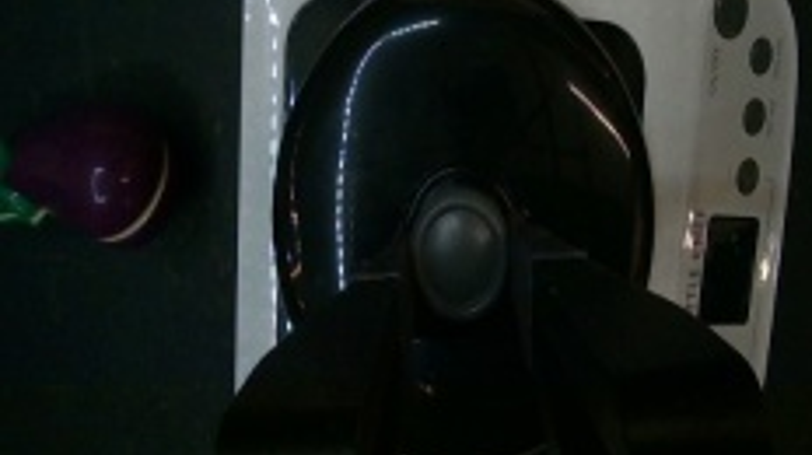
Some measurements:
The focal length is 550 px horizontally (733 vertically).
Is the horizontal gap from the purple eggplant to the left edge bigger than half the image width?
Answer: No
Sharing only one half of the picture, right or left, which half would mostly show the purple eggplant?
Answer: Left
